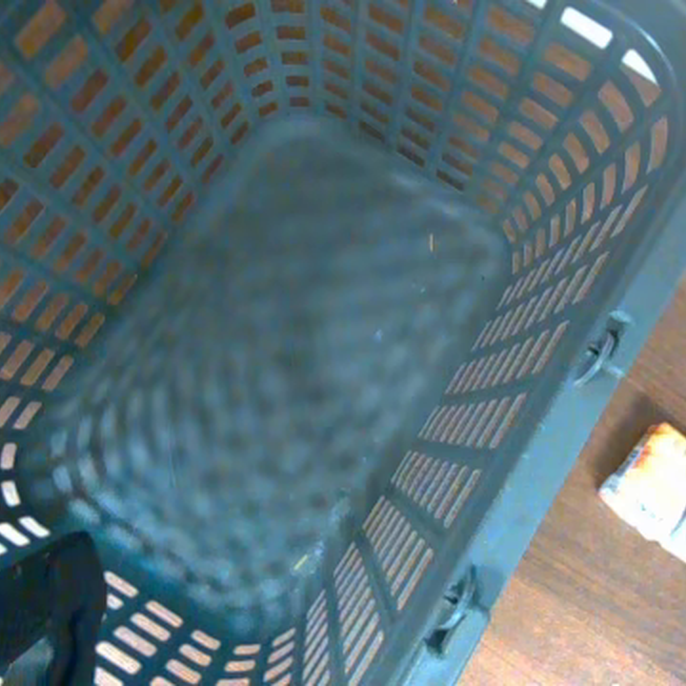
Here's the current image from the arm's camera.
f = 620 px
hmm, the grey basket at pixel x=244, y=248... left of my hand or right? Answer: left
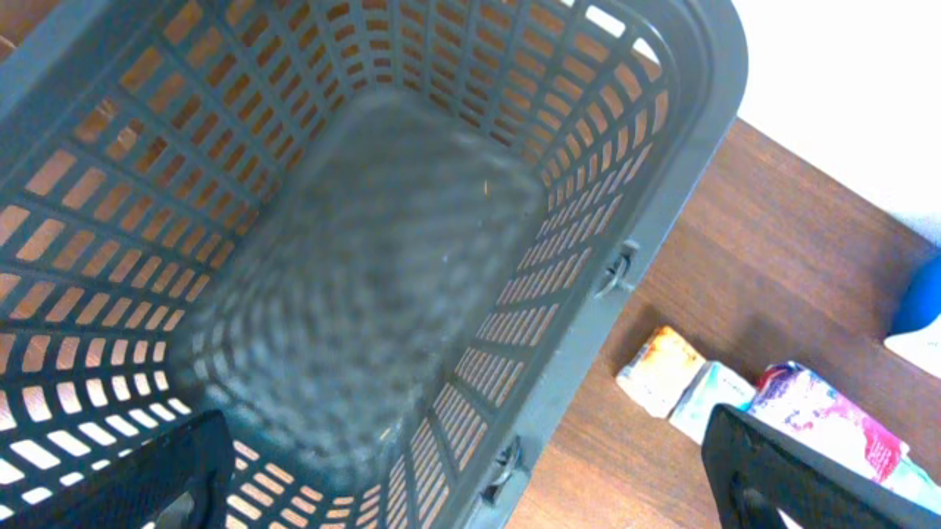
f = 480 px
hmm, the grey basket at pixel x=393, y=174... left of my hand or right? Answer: left
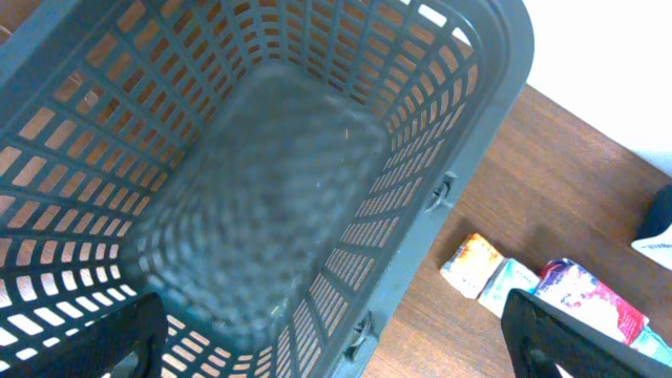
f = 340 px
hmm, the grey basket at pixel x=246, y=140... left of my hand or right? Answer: left
